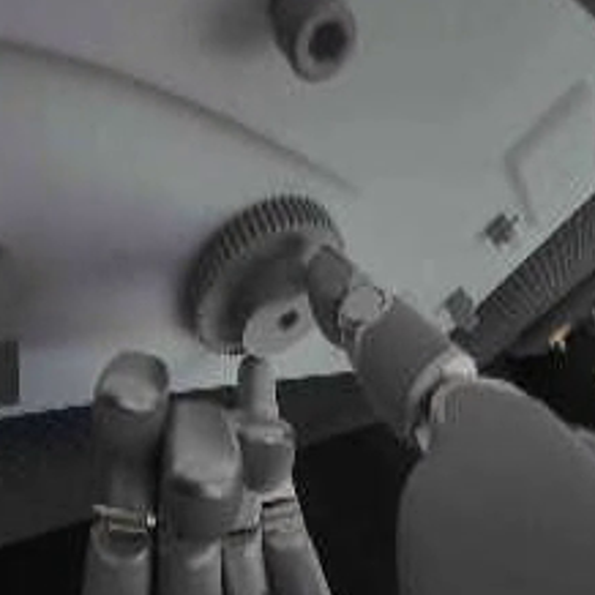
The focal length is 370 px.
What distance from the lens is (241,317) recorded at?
0.139 meters

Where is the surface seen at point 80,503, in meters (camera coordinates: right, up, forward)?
(-0.143, -0.096, 0.198)

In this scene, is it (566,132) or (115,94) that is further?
(566,132)

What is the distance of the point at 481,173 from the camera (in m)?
0.167

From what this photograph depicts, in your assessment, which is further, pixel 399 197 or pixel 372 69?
pixel 399 197

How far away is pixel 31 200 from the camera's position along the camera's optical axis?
3.10 inches

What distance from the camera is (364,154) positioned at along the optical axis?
12.2 cm

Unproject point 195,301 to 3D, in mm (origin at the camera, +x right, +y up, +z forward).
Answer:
(-37, 0, 132)

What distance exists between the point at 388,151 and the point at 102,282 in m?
0.100

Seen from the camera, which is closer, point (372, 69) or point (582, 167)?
point (372, 69)

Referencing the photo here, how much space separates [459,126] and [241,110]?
0.093m

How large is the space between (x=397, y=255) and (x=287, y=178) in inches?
3.52

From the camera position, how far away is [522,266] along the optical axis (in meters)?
0.326

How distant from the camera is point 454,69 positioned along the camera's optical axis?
11.1cm

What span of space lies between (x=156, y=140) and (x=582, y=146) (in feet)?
0.742

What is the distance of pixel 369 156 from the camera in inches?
4.87

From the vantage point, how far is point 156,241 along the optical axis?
11.0 centimetres

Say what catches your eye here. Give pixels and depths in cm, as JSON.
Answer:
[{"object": "gear", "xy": [255, 271], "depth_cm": 13.1}]
